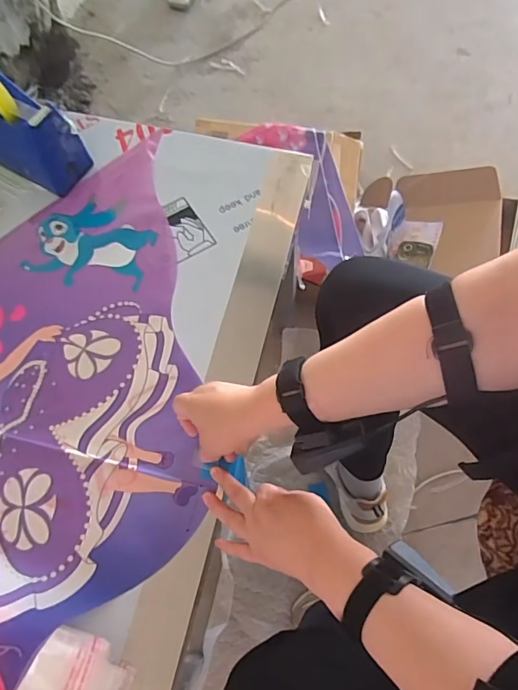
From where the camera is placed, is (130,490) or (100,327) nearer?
(130,490)

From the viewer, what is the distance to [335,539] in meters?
0.38

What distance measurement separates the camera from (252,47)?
1457 millimetres

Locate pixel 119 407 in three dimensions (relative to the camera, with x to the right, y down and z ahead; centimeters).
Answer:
(-16.3, 8.3, 55.0)

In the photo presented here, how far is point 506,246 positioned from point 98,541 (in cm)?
106.9

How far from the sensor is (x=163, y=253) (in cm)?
63.9

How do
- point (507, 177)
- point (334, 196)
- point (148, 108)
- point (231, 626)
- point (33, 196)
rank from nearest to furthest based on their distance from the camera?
point (33, 196)
point (231, 626)
point (334, 196)
point (507, 177)
point (148, 108)

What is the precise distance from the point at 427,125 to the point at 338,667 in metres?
1.33

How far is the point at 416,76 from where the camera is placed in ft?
4.63

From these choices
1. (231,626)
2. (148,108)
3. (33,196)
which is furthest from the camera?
(148,108)

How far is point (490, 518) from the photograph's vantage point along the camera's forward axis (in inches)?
19.40

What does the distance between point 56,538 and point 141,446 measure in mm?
132

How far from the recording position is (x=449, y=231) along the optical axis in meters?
1.15

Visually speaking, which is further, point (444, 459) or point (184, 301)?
point (444, 459)

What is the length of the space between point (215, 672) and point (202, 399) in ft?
2.04

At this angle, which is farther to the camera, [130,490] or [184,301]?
[184,301]

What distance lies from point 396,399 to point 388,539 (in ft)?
1.93

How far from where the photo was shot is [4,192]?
69.4cm

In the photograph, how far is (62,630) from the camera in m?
0.43

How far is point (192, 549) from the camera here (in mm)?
471

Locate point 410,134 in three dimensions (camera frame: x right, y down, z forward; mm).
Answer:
(406, -524, 1328)

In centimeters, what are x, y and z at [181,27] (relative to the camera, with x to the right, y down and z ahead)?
(-20.5, -83.7, 147.9)

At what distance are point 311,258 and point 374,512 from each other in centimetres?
52.0
